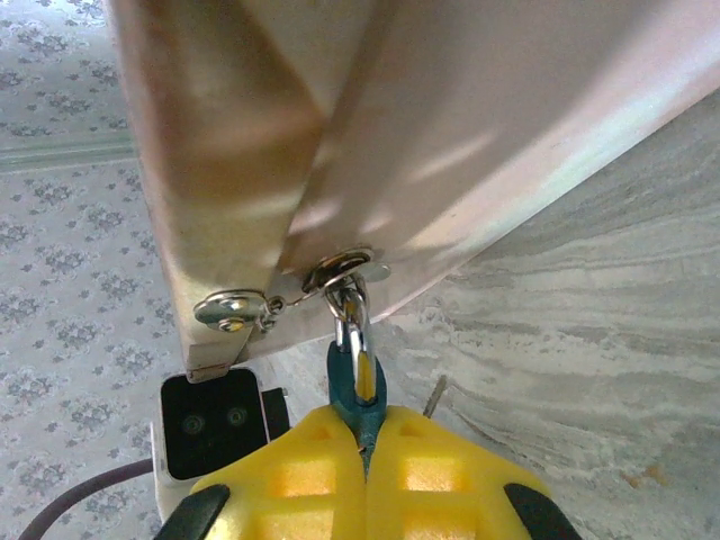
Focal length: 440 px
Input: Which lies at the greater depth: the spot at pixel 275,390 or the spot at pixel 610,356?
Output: Of the spot at pixel 275,390 and the spot at pixel 610,356, the camera is farther from the spot at pixel 275,390.
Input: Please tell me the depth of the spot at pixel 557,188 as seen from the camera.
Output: The distance from the camera to the spot at pixel 557,188 is 0.096 meters.
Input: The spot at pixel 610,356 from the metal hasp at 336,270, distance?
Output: The direct distance between the spot at pixel 610,356 and the metal hasp at 336,270 works out to 0.066 meters.
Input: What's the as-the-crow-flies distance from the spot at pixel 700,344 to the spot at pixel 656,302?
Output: The direct distance between the spot at pixel 700,344 and the spot at pixel 656,302 works out to 0.010 meters.
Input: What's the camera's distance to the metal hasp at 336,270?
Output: Relative to the camera, the metal hasp at 336,270 sits at a depth of 0.082 meters.
